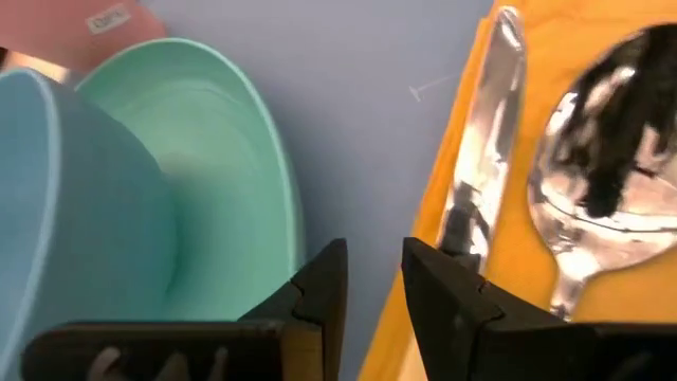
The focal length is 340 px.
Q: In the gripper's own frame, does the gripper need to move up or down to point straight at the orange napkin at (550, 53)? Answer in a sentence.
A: In the gripper's own frame, the vertical direction toward the orange napkin at (550, 53) is up.
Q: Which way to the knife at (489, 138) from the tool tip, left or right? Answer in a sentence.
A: The side of the gripper that the knife at (489, 138) is on is the right.
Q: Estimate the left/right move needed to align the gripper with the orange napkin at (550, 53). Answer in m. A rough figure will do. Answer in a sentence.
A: Laterally, the orange napkin at (550, 53) lies away from the gripper tips by 0.06 meters to the right.
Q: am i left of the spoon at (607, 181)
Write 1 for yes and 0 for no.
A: 1
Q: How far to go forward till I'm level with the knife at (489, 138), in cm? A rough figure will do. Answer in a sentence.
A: The gripper's remaining advance to be level with the knife at (489, 138) is 2 centimeters.
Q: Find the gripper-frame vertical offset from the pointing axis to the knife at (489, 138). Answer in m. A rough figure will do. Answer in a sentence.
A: The TCP, moving up or down in the gripper's own frame to center on the knife at (489, 138), needs to go 0.03 meters up.
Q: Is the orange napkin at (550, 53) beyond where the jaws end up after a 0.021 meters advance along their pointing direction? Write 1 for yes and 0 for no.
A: 1
